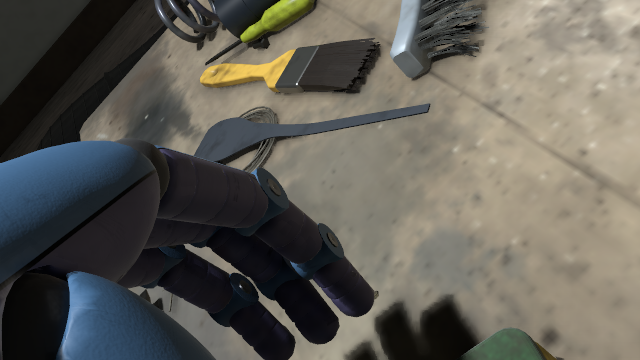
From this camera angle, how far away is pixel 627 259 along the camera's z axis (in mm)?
215

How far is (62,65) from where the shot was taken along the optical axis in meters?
1.965

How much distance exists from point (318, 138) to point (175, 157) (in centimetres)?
24.6

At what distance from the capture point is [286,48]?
1.596 ft

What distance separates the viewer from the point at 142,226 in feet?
0.376

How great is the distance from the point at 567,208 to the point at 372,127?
0.139 m

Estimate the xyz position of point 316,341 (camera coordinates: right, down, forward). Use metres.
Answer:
(-0.001, 0.057, 0.212)

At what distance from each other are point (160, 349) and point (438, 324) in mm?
185

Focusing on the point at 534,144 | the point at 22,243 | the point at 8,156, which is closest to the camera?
the point at 22,243

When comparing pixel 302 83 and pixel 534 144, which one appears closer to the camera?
pixel 534 144

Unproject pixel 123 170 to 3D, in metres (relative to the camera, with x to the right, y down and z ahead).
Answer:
(-0.038, -0.002, 0.116)

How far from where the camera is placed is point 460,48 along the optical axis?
0.333 m

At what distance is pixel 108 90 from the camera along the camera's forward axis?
3.932 ft

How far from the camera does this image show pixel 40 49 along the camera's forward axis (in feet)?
6.352

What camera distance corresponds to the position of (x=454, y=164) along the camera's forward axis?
0.296m

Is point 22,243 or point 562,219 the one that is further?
point 562,219

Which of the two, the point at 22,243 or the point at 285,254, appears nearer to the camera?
the point at 22,243

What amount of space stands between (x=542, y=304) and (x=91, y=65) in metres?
1.882

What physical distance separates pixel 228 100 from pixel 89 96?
84.7 centimetres

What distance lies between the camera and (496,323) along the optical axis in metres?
0.235

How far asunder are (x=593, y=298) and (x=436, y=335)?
64 mm

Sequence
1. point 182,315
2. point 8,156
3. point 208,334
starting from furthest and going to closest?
point 8,156 > point 182,315 > point 208,334

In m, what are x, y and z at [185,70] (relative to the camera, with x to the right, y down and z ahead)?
(-0.136, -0.111, 0.611)
